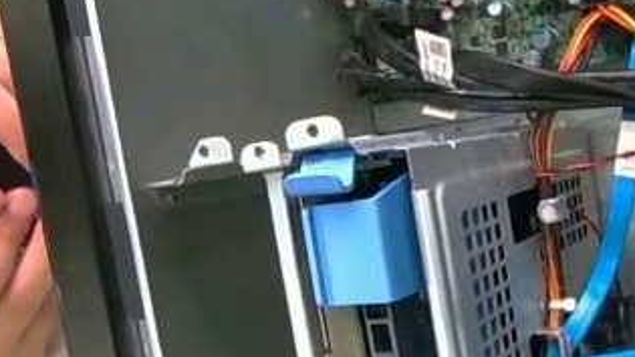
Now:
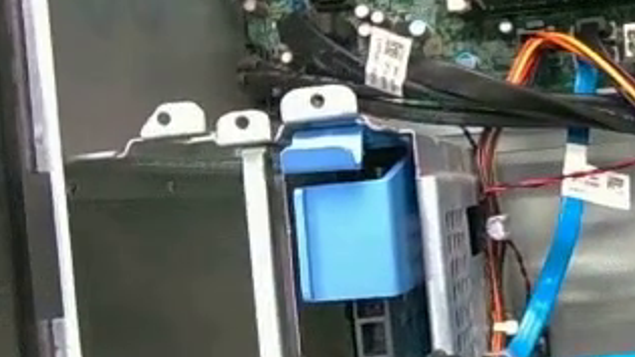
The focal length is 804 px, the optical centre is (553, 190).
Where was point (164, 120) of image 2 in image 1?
[204, 152]
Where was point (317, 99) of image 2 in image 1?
[312, 129]
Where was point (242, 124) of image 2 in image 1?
[259, 153]
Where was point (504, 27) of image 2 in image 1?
out of view
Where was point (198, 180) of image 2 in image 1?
hidden
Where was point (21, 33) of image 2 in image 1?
[90, 90]
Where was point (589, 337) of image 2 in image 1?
out of view
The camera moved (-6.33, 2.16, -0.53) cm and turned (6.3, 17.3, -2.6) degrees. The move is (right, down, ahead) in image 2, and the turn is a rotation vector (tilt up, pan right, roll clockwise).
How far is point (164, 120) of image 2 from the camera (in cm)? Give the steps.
In image 1: (204, 152)
Lens distortion: small
With the camera's turn undone = (204, 152) rotated by (-6.3, -17.3, 2.6) degrees = (-139, 217)
Parallax in x = -139 - 164 = -303 px
Pixels from centre = -139 - 553 = -692 px
Depth = (focal length × move right - pixels from centre × move ahead) / parallax = (804 × (-6.33) - (-692) × (-0.53)) / (-303) = (-5089.32 - 366.76) / (-303) = -5456.08 / (-303) = 18.0 cm
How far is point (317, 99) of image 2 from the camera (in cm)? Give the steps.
In image 1: (312, 129)
Lens distortion: small
With the camera's turn undone = (312, 129) rotated by (-6.3, -17.3, 2.6) degrees = (14, 197)
Parallax in x = 14 - 317 = -303 px
Pixels from centre = 14 - 553 = -539 px
Depth = (focal length × move right - pixels from centre × move ahead) / parallax = (804 × (-6.33) - (-539) × (-0.53)) / (-303) = (-5089.32 - 285.67) / (-303) = -5374.99 / (-303) = 17.7 cm
